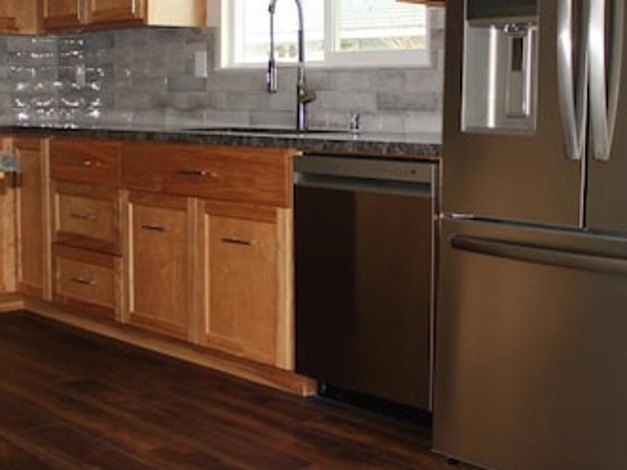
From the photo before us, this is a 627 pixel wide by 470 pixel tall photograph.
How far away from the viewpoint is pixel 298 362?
3.49 metres

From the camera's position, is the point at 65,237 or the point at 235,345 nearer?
the point at 235,345

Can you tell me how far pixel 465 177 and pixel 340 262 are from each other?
659 mm

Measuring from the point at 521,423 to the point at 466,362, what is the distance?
219 millimetres

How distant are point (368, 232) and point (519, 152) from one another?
71 cm

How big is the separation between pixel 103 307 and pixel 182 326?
58cm

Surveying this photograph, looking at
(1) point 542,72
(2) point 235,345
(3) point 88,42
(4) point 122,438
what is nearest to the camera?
(1) point 542,72

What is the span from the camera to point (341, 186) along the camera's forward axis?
3277 mm

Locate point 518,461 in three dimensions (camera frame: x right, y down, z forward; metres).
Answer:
(0.54, 0.60, 2.75)

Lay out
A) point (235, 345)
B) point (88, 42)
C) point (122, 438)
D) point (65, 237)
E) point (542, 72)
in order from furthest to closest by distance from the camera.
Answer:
point (88, 42) > point (65, 237) > point (235, 345) > point (122, 438) > point (542, 72)

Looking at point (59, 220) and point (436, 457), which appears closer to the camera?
point (436, 457)

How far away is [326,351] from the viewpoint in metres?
3.38

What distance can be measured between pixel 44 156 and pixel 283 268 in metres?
1.68

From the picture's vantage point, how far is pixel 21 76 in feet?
18.0

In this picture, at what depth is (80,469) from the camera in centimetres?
289

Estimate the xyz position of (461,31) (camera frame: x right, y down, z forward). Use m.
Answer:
(0.40, -0.55, 2.75)

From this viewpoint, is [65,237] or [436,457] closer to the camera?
[436,457]

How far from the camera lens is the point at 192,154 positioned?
12.4 ft

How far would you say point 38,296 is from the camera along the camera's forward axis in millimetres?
4776

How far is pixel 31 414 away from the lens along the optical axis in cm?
335

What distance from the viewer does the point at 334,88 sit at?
407 cm

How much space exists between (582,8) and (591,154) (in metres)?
0.35

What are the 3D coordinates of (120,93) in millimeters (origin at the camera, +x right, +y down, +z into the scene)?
(-1008, -735, 5244)
